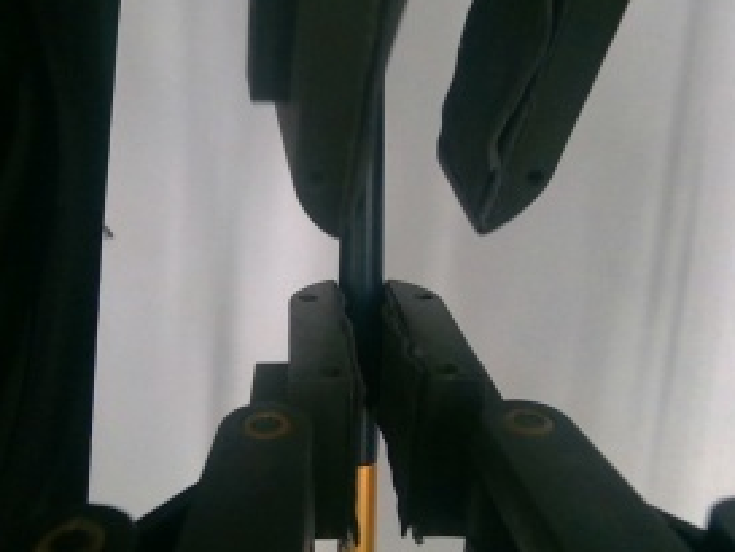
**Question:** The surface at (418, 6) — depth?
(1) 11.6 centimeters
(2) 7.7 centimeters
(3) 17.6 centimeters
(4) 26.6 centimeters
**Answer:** 3

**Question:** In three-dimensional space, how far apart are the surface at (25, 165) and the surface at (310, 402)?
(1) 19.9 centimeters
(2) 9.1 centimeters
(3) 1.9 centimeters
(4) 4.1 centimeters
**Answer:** 1

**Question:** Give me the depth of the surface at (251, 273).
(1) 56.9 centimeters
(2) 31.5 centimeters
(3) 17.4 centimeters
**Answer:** 3

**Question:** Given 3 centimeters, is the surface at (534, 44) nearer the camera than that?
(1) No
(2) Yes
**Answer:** 1

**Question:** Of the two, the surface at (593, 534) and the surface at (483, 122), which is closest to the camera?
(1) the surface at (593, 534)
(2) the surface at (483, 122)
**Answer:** 1

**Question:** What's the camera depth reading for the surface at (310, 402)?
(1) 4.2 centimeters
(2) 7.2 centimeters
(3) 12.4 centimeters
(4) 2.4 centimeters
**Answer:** 2

